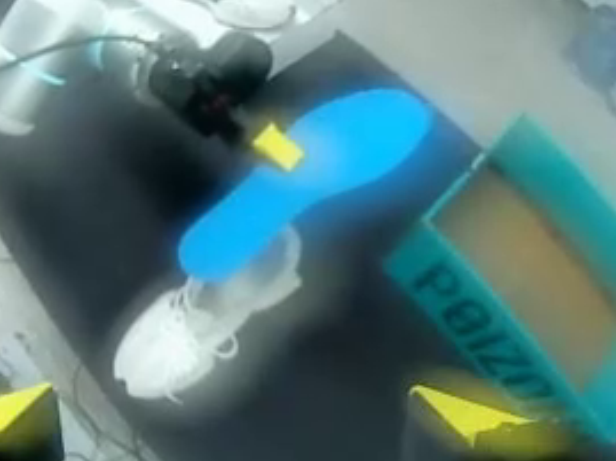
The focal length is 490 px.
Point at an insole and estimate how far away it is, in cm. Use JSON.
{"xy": [362, 134], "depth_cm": 40.8}
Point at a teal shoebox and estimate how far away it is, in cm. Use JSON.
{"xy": [520, 264], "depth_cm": 67.5}
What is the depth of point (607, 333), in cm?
63.0
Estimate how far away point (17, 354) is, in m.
1.21
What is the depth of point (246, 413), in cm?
58.6
